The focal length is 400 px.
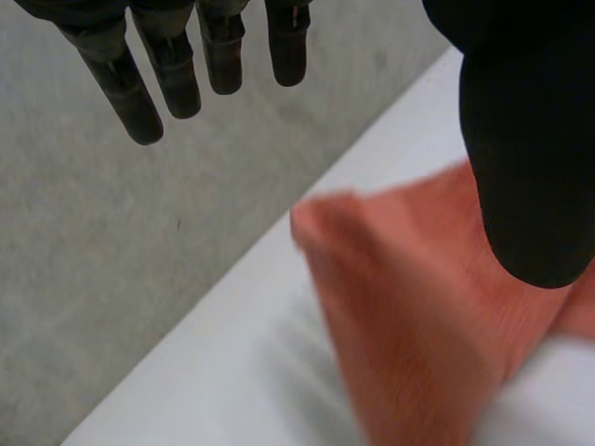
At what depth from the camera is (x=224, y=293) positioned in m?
0.53

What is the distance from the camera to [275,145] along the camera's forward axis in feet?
1.99

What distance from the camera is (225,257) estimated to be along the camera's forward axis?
23.21 inches

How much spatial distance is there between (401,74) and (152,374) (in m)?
0.60

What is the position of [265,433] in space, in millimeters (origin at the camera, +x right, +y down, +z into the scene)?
(-23, 150, 280)

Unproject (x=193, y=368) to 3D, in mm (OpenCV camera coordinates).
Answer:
(-111, 157, 424)

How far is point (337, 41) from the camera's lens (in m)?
0.63

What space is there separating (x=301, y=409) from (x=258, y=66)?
478 mm

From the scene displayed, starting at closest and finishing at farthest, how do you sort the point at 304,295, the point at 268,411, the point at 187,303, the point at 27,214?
1. the point at 268,411
2. the point at 304,295
3. the point at 27,214
4. the point at 187,303

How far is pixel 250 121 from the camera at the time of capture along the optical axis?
0.59 meters

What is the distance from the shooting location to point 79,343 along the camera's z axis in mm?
522

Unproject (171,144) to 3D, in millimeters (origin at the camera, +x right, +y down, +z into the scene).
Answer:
(-173, -108, 546)

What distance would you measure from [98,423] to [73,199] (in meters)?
0.28

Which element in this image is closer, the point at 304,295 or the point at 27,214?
the point at 304,295

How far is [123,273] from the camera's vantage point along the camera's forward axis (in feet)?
1.76

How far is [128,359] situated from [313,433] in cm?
38.8

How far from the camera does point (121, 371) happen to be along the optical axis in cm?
54.5

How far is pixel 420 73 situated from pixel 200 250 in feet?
1.58

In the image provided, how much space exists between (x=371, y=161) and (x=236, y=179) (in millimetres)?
197

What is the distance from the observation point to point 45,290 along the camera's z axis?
50.1 centimetres

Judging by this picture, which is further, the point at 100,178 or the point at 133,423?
the point at 100,178

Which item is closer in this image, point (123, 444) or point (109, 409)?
point (123, 444)

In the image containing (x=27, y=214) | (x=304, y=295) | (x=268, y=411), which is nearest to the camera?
(x=268, y=411)
